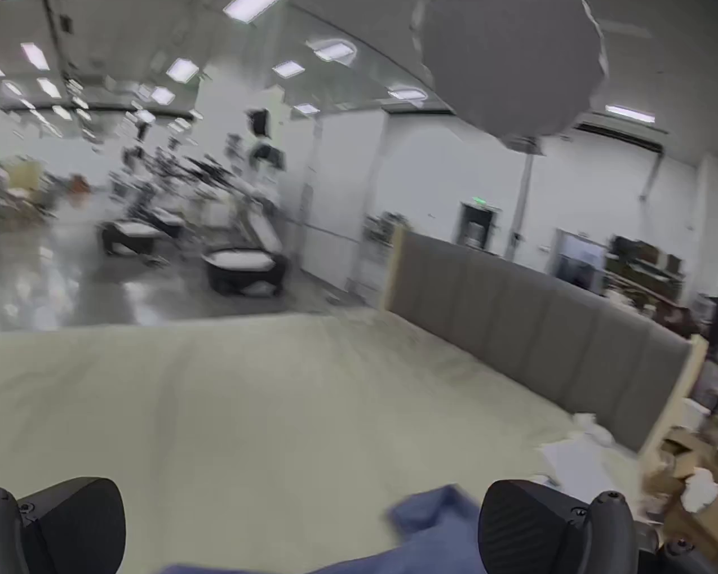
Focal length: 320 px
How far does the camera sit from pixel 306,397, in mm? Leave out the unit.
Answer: 641
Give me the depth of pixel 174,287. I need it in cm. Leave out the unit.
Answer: 244.1
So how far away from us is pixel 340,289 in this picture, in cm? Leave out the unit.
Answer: 323.8
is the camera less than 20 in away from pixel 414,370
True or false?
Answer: false
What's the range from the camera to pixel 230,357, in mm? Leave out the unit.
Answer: 721
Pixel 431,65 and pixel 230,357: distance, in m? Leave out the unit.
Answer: 1.470
